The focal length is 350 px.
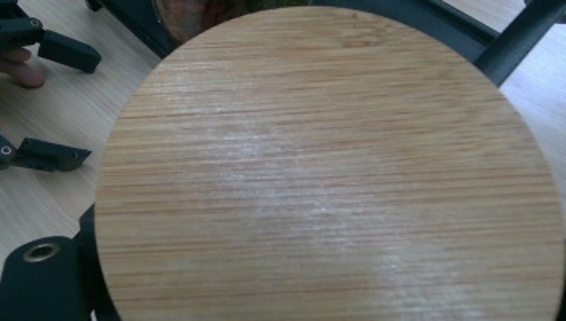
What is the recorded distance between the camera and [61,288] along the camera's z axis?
6.1 centimetres

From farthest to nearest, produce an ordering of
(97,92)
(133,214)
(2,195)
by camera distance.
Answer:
(97,92)
(2,195)
(133,214)

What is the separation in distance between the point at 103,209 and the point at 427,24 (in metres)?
0.296

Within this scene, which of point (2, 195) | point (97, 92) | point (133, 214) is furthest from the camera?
point (97, 92)

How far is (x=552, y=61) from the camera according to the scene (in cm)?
29.1

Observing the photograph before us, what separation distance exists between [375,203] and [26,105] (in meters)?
0.292

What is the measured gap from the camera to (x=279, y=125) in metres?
0.066

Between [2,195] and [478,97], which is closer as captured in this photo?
[478,97]

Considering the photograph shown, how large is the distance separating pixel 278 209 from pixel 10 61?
0.281m

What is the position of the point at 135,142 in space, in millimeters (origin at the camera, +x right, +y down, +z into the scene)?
(-28, -3, 64)

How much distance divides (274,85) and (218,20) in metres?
0.186

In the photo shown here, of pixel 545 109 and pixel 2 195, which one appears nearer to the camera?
pixel 2 195

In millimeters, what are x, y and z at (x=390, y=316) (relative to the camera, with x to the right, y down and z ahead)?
(17, 24, 56)

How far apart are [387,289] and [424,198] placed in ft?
0.056

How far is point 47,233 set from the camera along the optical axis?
0.216m

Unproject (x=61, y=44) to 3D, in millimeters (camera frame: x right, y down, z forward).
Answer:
(-158, -83, 235)

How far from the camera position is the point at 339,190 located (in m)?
0.062

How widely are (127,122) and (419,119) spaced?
0.056m

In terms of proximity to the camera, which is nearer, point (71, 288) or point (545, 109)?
point (71, 288)

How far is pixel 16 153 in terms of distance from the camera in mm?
195

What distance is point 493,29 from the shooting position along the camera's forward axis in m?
0.279

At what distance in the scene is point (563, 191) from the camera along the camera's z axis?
9.64 inches

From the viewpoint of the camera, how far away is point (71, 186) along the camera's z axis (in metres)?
0.229
